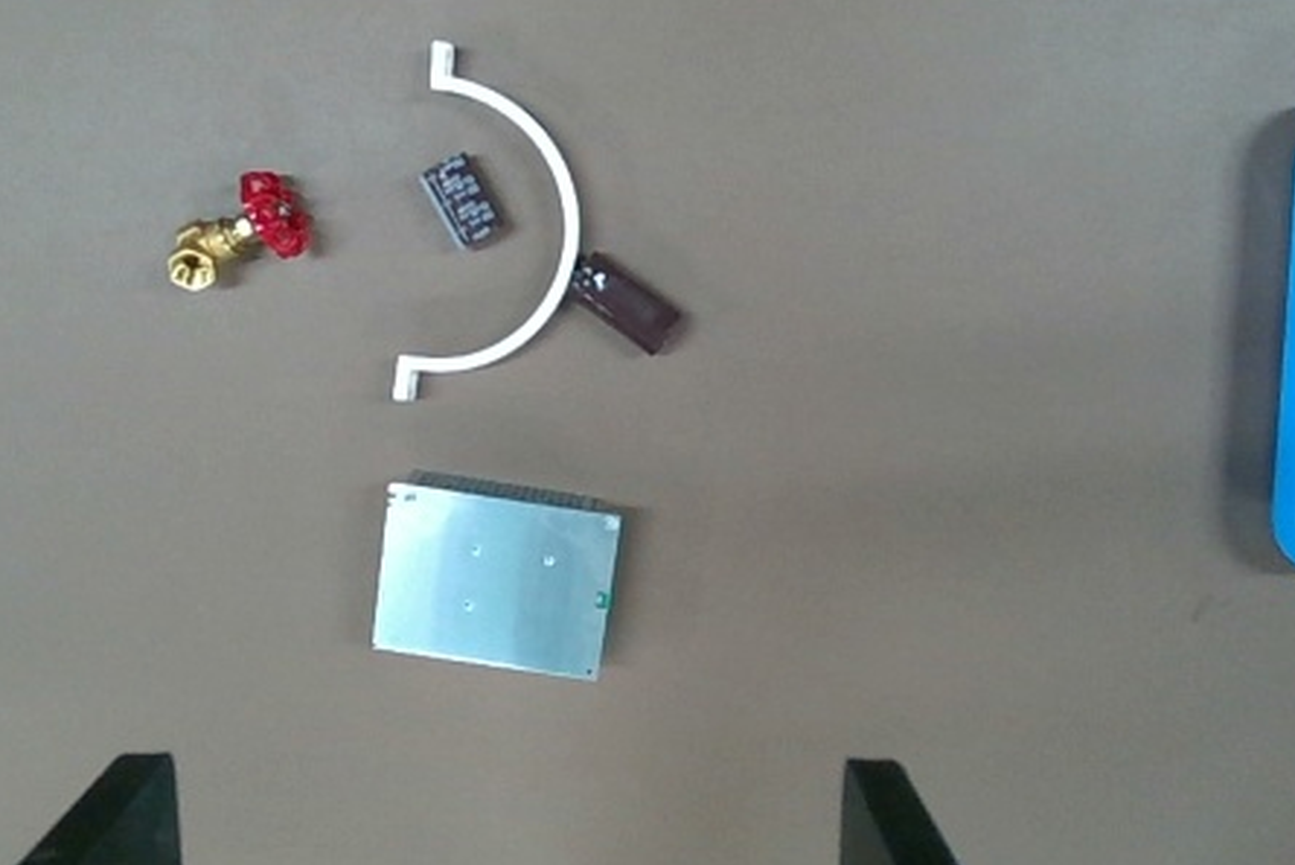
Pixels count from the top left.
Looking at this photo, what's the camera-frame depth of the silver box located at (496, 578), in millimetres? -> It's 632 millimetres away.
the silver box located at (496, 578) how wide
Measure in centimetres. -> It's about 12.7 centimetres across.
